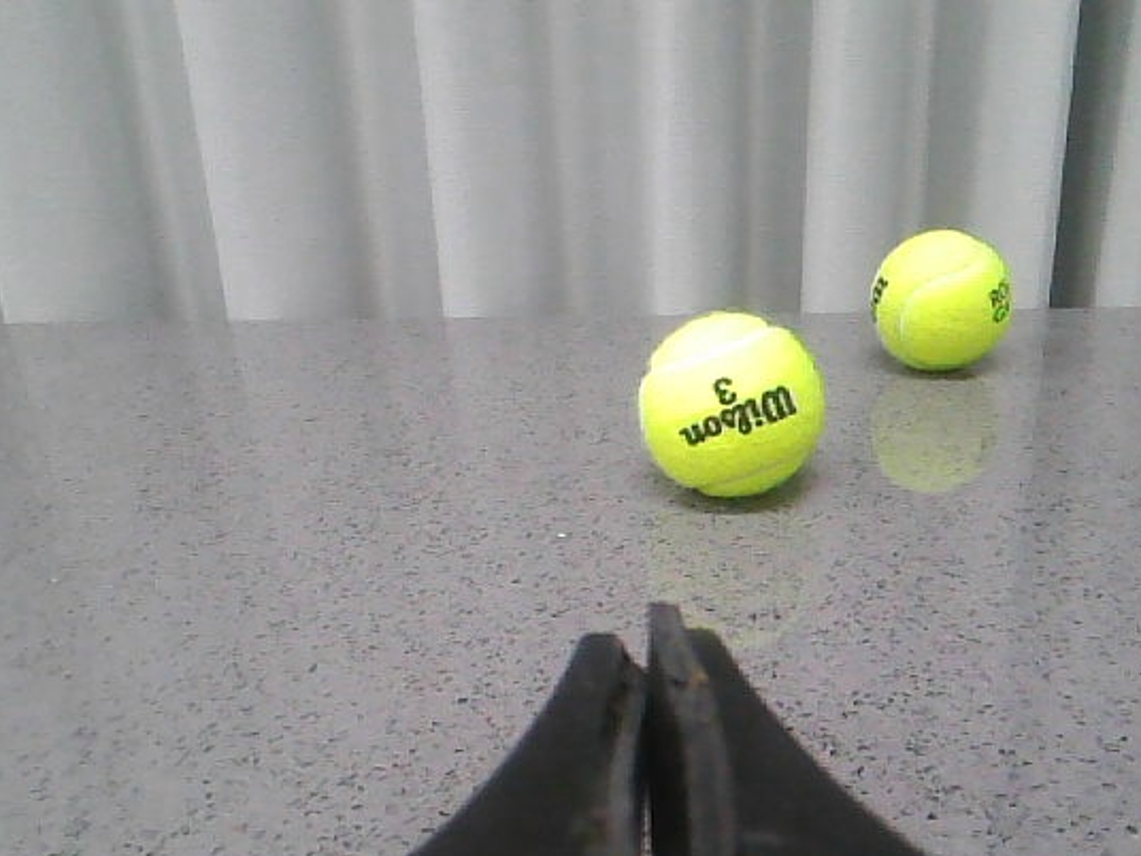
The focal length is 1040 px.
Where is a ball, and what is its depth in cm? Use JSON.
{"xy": [733, 394], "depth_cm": 37.5}
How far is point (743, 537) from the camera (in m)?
0.375
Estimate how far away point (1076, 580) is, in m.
0.333
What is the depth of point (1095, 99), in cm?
61.4
